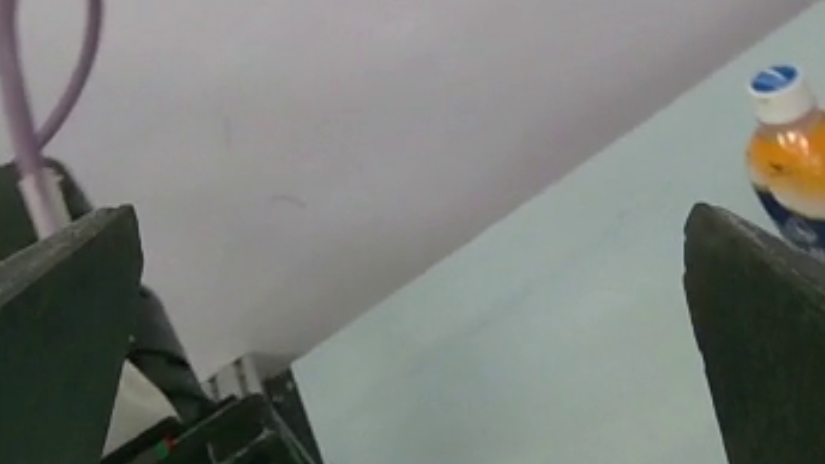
[request] From which side should air be blown at the blue-topped white cap near 780,92 to move it toward the photo's middle, left or right?
[reply] right
[request] From the camera's view, to which side is the gripper displaced from the blue-topped white cap near 780,92, left or right?
[reply] left
